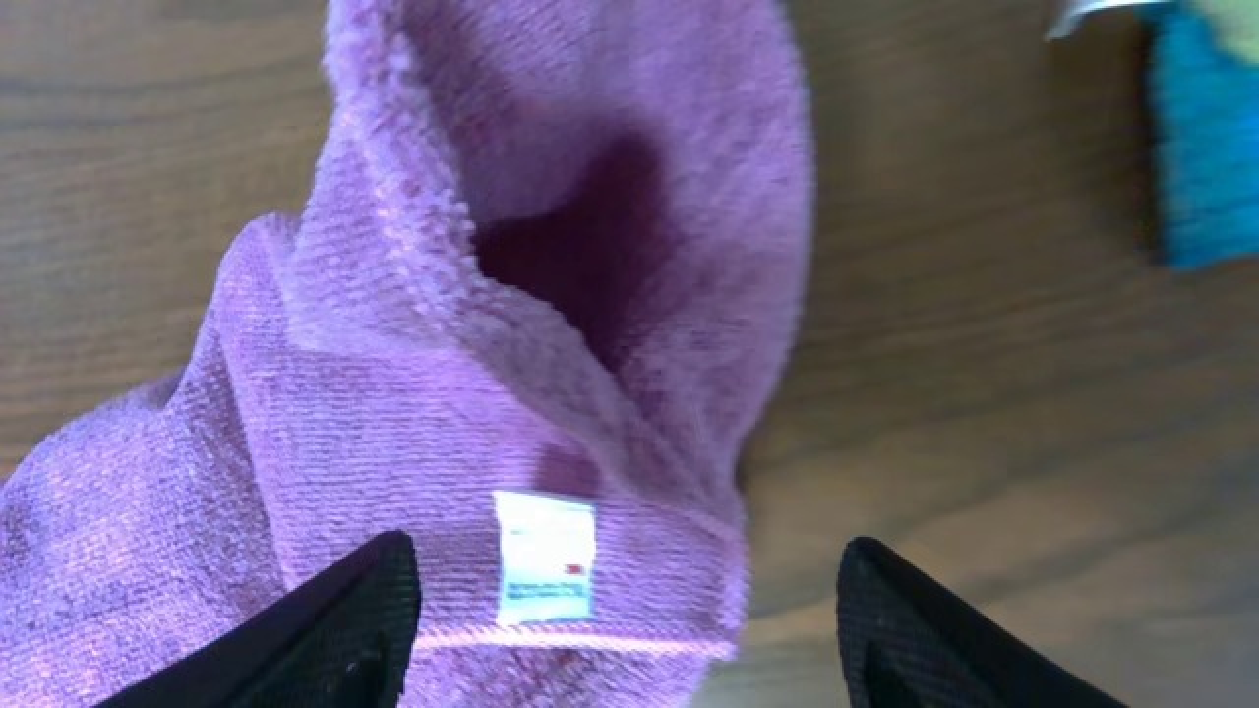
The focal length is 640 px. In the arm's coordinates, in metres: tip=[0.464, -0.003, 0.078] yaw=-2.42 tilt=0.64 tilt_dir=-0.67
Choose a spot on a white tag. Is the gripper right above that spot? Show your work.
White tag: pixel (543, 522)
Where the gripper would land: (651, 550)
Gap right in the picture: about -0.024 m
Gap up in the picture: about 0.006 m
Picture right, in the arm's axes = (cos(yaw), sin(yaw)) = (cos(-2.42), sin(-2.42)) = (-0.751, -0.661)
Picture up, in the arm's axes = (-sin(yaw), cos(yaw)) = (0.661, -0.751)
Move = gap right * picture right + gap up * picture up = -0.024 * (-0.751, -0.661) + 0.006 * (0.661, -0.751) = (0.022, 0.011) m
Target = tip + move = (0.464, -0.003) + (0.022, 0.011) = (0.486, 0.008) m
Length of the move = sqrt(0.022^2 + 0.011^2) = 0.025 m
Lined up (within 0.02 m)? 0.025 >= 0.02, so no
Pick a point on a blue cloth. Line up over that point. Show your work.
Blue cloth: pixel (1204, 85)
Where the gripper would land: (651, 550)
Gap right in the picture: about 0.142 m
Gap up in the picture: about 0.116 m
Picture right, in the arm's axes = (cos(yaw), sin(yaw)) = (cos(-2.42), sin(-2.42)) = (-0.751, -0.661)
Picture up, in the arm's axes = (-sin(yaw), cos(yaw)) = (0.661, -0.751)
Move = gap right * picture right + gap up * picture up = 0.142 * (-0.751, -0.661) + 0.116 * (0.661, -0.751) = (-0.030, -0.181) m
Target = tip + move = (0.464, -0.003) + (-0.030, -0.181) = (0.434, -0.184) m
Length of the move = sqrt((-0.030)^2 + (-0.181)^2) = 0.183 m
Already lined up (within 0.02 m)? 0.183 >= 0.02, so no
